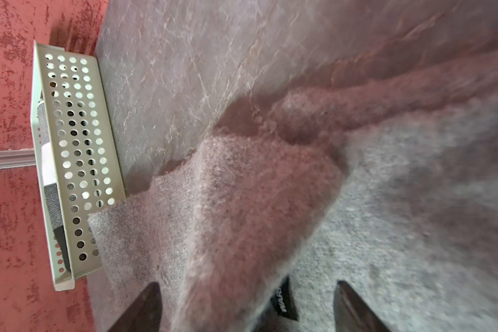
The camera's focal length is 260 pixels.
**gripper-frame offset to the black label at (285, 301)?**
2.7 cm right, 7.4 cm down, 5.2 cm forward

